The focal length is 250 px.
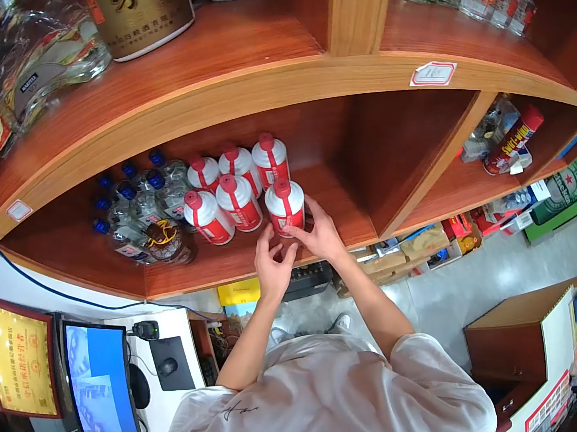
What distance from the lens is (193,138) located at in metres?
0.441

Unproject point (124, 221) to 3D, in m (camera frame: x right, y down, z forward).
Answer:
(-0.382, 0.011, 0.480)

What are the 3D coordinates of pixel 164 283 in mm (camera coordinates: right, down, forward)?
(-316, 170, 553)

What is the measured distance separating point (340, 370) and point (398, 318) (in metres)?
0.143

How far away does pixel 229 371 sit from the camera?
0.384m

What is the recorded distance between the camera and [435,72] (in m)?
0.137

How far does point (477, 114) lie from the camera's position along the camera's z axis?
0.613 ft

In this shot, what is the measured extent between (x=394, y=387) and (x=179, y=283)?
1.705 ft

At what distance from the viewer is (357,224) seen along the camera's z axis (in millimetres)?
587

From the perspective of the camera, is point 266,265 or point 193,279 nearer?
point 266,265

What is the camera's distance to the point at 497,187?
0.591 m

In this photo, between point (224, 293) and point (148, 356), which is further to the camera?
point (224, 293)

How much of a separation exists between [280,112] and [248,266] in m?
0.369

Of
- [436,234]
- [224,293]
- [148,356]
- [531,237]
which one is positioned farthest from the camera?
[531,237]

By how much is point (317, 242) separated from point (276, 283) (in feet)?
0.372

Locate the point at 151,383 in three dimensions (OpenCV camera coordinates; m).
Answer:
(-0.520, 0.613, 0.648)

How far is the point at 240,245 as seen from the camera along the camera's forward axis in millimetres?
593

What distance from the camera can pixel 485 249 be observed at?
144.3 cm

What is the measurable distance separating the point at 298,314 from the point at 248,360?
47.07 inches

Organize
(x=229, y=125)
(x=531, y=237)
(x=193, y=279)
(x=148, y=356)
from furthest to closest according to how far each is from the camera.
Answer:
(x=531, y=237) → (x=148, y=356) → (x=193, y=279) → (x=229, y=125)

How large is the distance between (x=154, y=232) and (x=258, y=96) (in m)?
0.421

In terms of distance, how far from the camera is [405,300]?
148.3 centimetres
